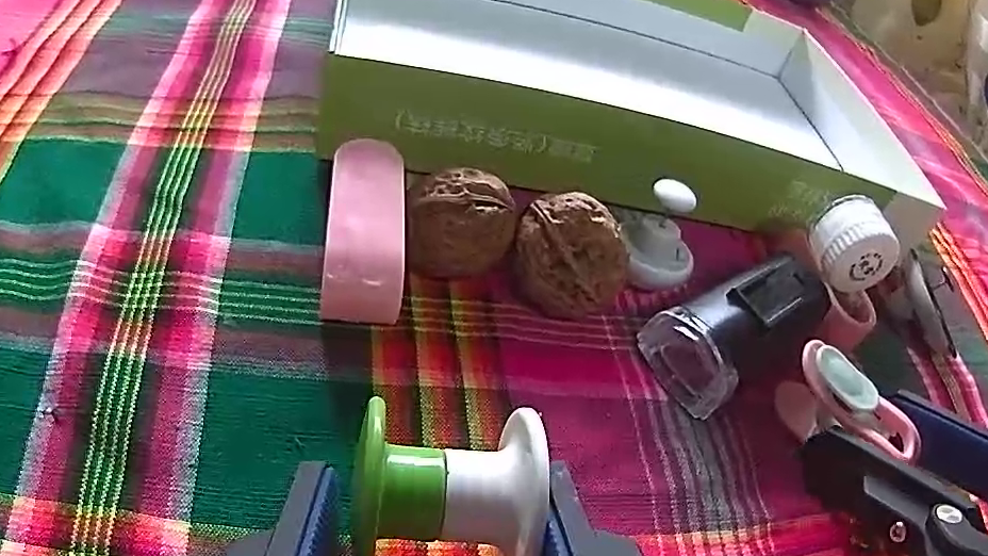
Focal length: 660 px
The real-world width of the pink case at pixel (364, 246) is close to 18mm.
The distance from the camera to the green-and-white spool at pixel (446, 496) comes out to 106mm.
